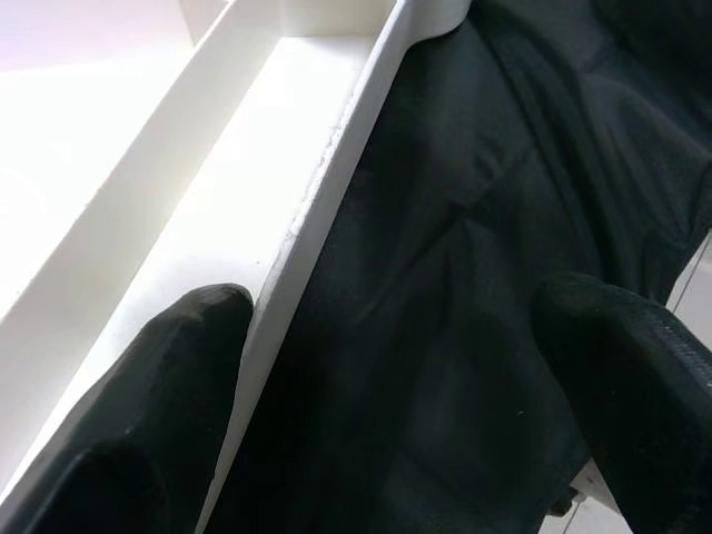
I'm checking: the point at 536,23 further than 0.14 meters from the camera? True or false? True
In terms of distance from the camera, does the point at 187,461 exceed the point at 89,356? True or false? False
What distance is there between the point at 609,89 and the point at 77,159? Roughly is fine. Approx. 0.23 meters
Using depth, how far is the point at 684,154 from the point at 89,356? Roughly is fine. Approx. 0.23 meters
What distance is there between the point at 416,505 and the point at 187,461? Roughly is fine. Approx. 0.08 meters
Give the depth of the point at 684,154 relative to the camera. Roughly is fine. Approx. 0.18 meters
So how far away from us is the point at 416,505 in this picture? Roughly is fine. Approx. 0.13 meters
